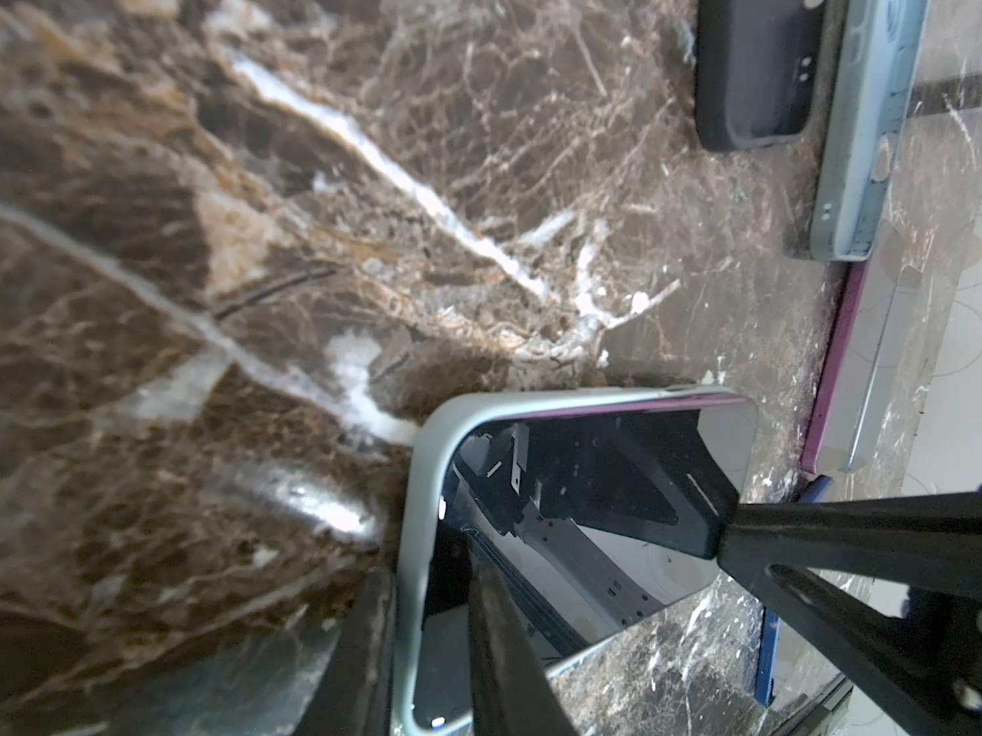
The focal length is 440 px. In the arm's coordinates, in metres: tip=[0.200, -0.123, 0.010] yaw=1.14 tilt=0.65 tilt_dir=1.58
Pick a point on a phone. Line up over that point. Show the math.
Phone: at (538, 472)
Where the gripper would land: (426, 597)
Offset right in the picture ≈ 0.028 m
Offset up in the picture ≈ 0.021 m
Picture right, in the arm's axes = (cos(yaw), sin(yaw)) = (cos(1.14), sin(1.14)) = (0.418, 0.909)
Picture up, in the arm's axes = (-sin(yaw), cos(yaw)) = (-0.909, 0.418)
Move = offset right · picture right + offset up · picture up = 0.028 · (0.418, 0.909) + 0.021 · (-0.909, 0.418) = (-0.007, 0.034) m
Target = tip + move = (0.200, -0.123) + (-0.007, 0.034) = (0.193, -0.089) m
Length of the move = √((-0.007)² + 0.034²) = 0.035 m
Lined up before the move (within 0.02 m)? 0.035 ≥ 0.02, so no
